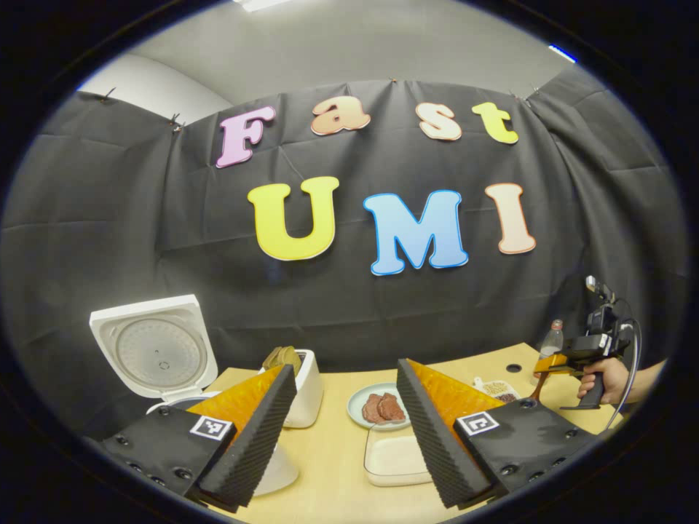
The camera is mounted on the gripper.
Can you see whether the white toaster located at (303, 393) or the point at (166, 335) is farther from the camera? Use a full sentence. Comparing how far the white toaster located at (303, 393) and the point at (166, 335) are from the camera, the farther is the white toaster located at (303, 393).
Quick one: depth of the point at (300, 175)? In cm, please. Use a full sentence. The camera sees the point at (300, 175) at a depth of 84.3 centimeters.
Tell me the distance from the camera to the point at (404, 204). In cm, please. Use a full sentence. The camera is separated from the point at (404, 204) by 79.6 centimeters.
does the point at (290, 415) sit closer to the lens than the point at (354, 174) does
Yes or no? Yes.
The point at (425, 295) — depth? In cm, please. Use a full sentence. The point at (425, 295) appears at a camera distance of 80.2 centimeters.
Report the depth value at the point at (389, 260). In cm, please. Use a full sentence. Looking through the camera, the point at (389, 260) is about 80.8 centimeters away.
